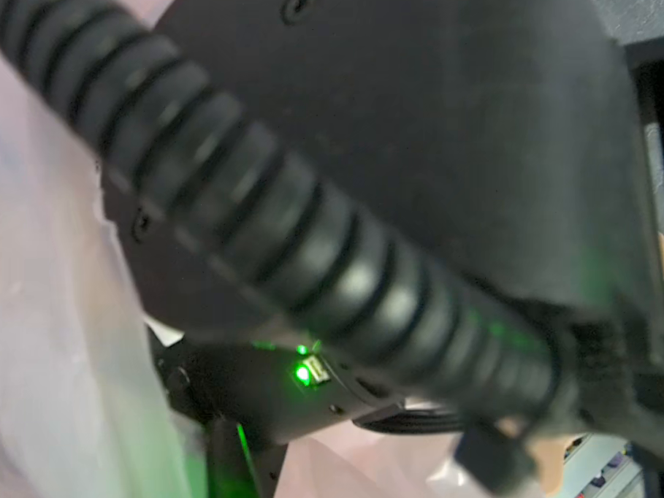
Question: i need the depth for the spot at 239,466
(Unit: centimeters)
Answer: 8.9 cm

Question: What distance separates the spot at 283,410 from the camera? (Unit: centimeters)
Answer: 14.6 cm

Question: For the spot at 270,30 and the spot at 651,64, whose distance to the camera is larger?
Answer: the spot at 651,64

Question: Estimate the camera's range to the spot at 456,73. (Unit: centimeters)
Answer: 5.4 cm

